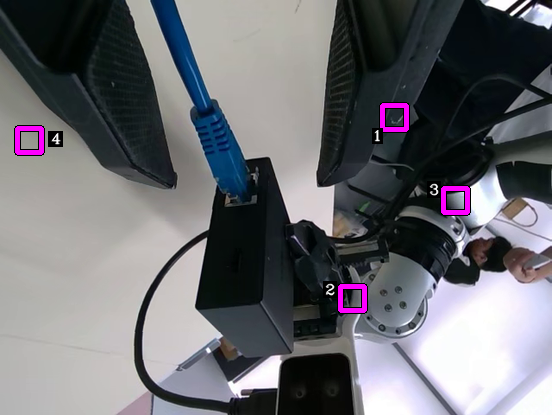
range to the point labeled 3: 29 cm
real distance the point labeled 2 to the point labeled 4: 21 cm
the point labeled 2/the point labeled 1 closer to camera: the point labeled 1
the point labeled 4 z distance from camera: 19 cm
